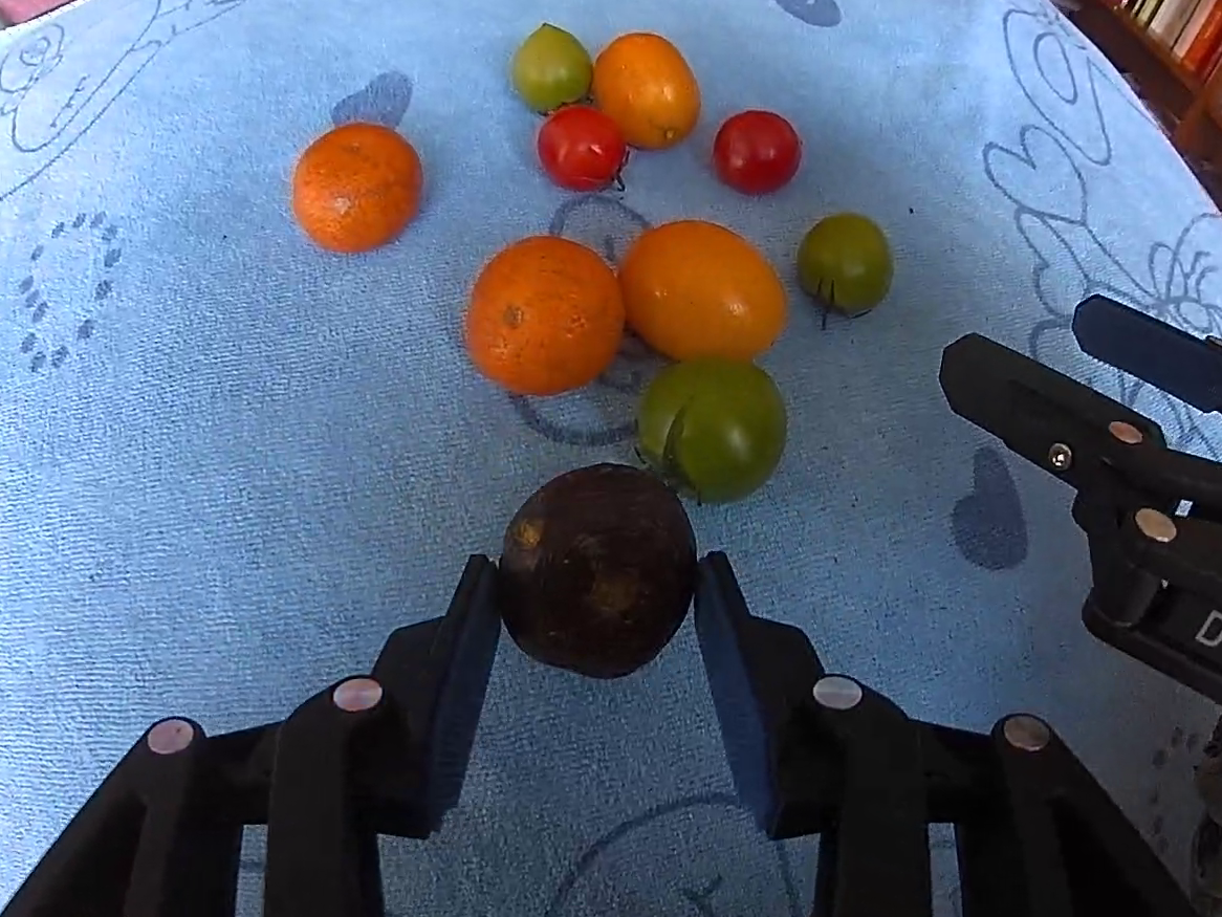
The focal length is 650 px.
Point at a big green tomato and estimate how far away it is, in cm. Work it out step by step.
Location: (713, 430)
Edge pixels: (636, 431), (786, 431)
Apparent size = 786 − 636 = 150 px
Real size ≈ 3.5 cm
Depth = focal length × real size ÷ apparent size = 650 × 3.5 ÷ 150 = 15.2 cm
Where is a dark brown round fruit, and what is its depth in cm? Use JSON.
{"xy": [596, 569], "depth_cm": 11.2}
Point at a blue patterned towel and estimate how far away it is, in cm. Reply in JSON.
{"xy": [184, 396], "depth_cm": 15.4}
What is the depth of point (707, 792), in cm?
13.0
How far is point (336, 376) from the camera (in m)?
0.163
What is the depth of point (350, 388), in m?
0.162
